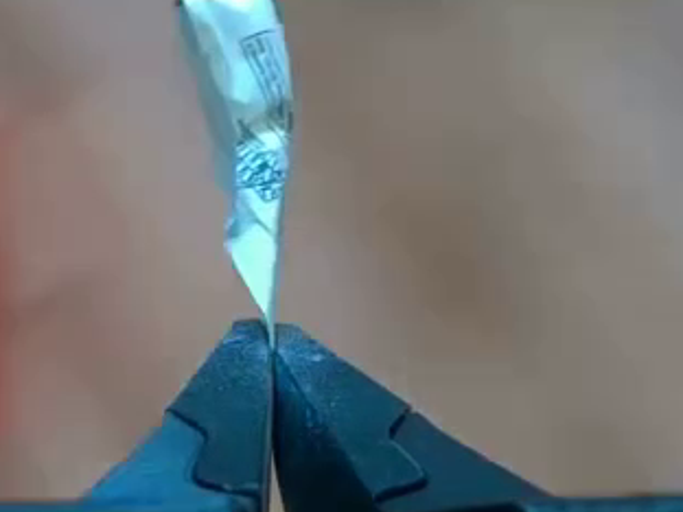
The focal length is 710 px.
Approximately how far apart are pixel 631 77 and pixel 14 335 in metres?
0.232

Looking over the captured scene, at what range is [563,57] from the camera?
217 mm

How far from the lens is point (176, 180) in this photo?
0.248m

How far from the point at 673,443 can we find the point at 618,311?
0.039m

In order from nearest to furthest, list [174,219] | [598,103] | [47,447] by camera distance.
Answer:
1. [598,103]
2. [174,219]
3. [47,447]

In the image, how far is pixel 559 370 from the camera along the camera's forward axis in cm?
22.5

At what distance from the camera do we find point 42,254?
0.263 meters

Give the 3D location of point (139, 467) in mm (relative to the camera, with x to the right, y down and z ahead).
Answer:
(-18, 19, 63)

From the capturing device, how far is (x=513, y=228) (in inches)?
8.84

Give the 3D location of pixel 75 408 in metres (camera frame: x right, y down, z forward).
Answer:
(-0.103, 0.059, 0.266)

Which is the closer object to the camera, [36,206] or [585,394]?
[585,394]

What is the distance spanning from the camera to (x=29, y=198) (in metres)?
0.262

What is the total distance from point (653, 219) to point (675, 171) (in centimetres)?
1.4

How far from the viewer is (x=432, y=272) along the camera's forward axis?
23.1cm

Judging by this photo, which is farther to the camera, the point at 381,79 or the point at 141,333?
the point at 141,333

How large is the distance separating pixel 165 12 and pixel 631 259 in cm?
16.8

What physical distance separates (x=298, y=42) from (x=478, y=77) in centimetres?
5.8

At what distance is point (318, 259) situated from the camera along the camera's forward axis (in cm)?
23.9

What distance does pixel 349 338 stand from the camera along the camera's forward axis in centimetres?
23.9

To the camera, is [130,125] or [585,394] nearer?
[585,394]

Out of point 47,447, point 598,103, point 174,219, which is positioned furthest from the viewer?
point 47,447

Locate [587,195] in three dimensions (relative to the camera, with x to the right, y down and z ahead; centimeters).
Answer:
(6.8, -1.7, 21.9)

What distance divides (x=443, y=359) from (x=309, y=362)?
5.78 inches
